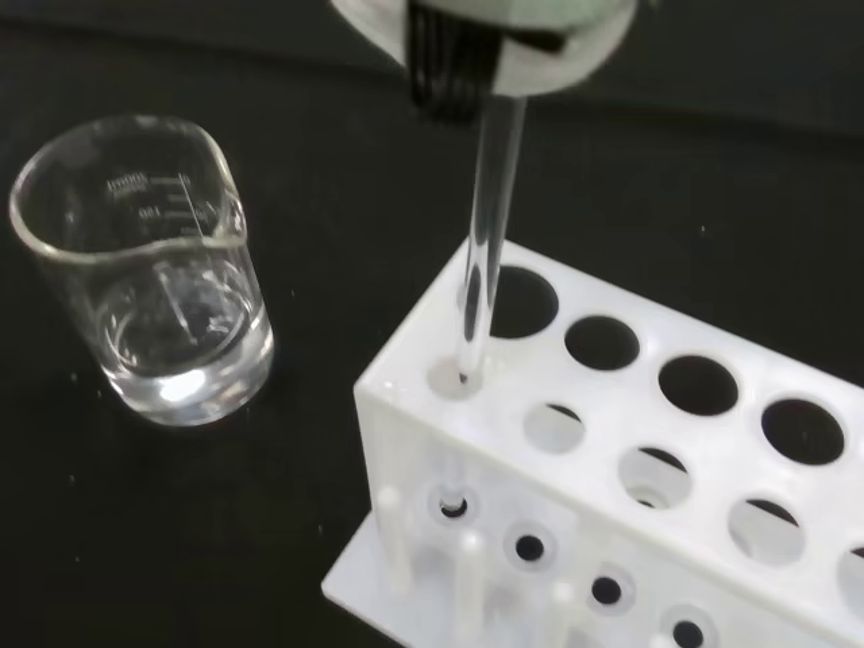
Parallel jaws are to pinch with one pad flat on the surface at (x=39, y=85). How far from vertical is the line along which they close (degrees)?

around 0 deg

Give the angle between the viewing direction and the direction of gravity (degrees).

around 36 deg

